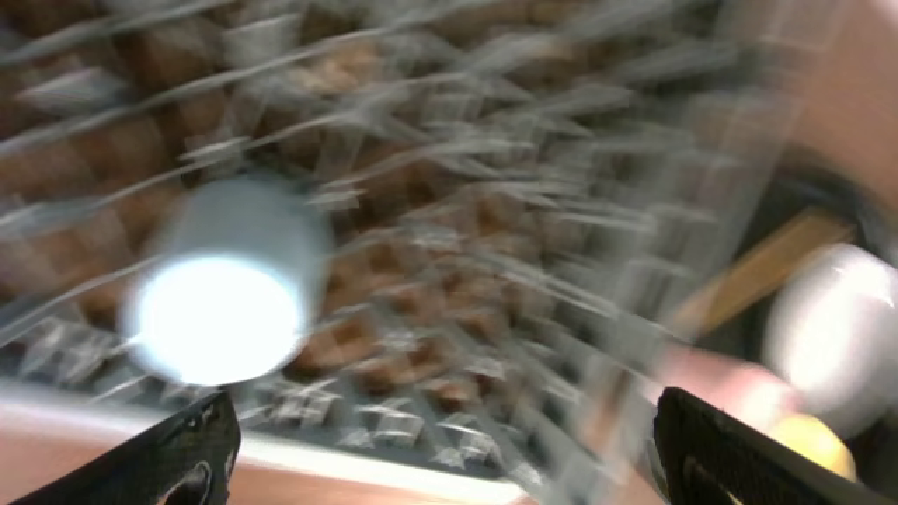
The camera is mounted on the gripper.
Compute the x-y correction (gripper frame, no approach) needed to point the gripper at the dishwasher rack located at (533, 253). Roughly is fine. right: 6cm and down: 8cm
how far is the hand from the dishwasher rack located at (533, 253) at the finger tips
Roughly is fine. 25cm
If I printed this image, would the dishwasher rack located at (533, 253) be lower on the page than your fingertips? no
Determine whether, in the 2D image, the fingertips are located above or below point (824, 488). above
